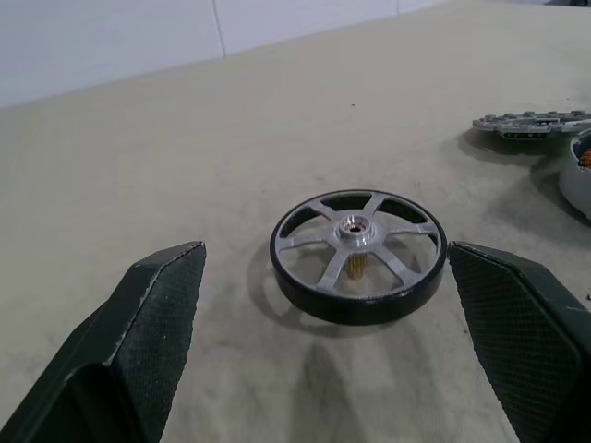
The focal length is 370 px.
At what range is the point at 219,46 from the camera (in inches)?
22.26

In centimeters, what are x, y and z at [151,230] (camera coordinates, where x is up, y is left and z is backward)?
(-0.4, 9.4, -23.5)

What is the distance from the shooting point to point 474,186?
23.7 cm

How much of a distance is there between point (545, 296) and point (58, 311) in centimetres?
21.1

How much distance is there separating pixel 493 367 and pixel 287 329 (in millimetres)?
98

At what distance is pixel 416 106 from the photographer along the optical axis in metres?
0.349

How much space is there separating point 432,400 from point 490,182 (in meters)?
0.162

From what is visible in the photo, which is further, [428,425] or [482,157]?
[482,157]

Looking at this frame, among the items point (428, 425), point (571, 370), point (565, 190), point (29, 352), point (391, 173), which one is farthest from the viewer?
point (391, 173)

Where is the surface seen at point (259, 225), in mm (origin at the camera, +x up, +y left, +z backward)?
(-1, 23, -230)

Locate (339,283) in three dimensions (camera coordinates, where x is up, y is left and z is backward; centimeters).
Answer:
(-2.9, -2.1, -17.8)

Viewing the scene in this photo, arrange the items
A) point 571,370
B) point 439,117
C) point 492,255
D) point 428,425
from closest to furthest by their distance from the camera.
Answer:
1. point 571,370
2. point 492,255
3. point 428,425
4. point 439,117

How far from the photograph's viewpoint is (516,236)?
0.195 metres

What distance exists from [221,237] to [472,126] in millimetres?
230

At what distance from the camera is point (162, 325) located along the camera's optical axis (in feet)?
0.238

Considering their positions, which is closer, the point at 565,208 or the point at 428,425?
the point at 428,425

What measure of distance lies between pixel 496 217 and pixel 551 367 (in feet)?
0.552

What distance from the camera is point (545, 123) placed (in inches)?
9.72

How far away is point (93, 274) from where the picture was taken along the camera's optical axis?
0.678 ft

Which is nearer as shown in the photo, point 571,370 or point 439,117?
point 571,370

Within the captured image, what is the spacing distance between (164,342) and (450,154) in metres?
0.259

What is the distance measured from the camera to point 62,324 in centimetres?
17.9

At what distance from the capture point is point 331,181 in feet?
0.859
